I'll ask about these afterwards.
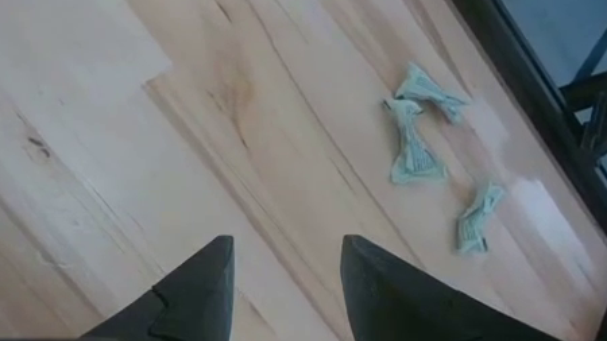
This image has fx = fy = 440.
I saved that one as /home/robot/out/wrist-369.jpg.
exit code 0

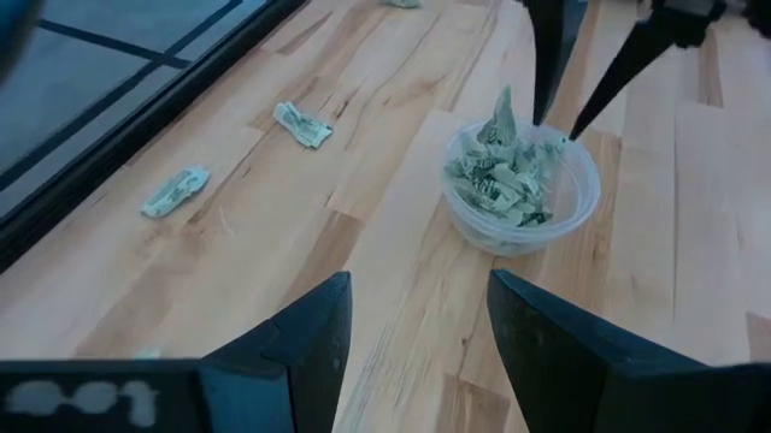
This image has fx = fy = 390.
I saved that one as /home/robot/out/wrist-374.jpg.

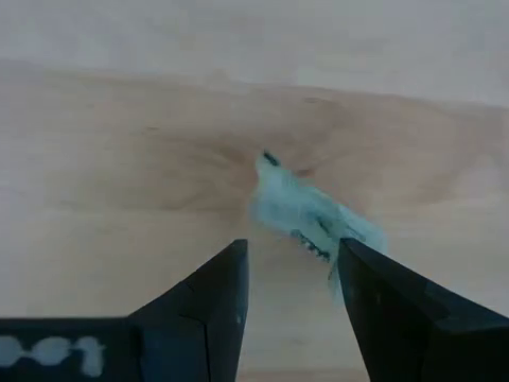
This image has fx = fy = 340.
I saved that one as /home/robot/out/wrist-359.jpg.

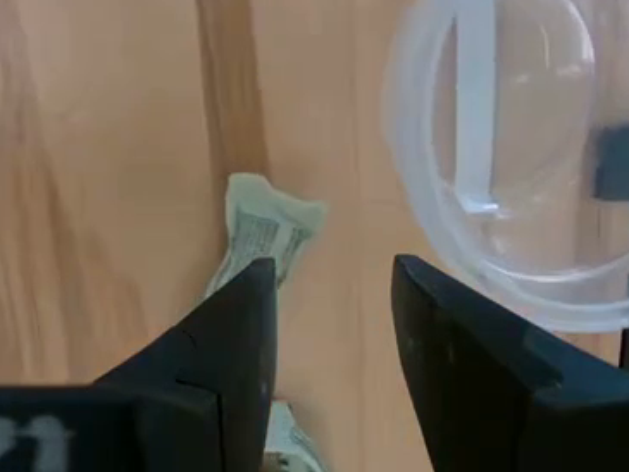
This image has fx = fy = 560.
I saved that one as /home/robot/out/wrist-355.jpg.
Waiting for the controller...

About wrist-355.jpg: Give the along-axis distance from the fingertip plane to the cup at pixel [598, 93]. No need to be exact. 81 mm
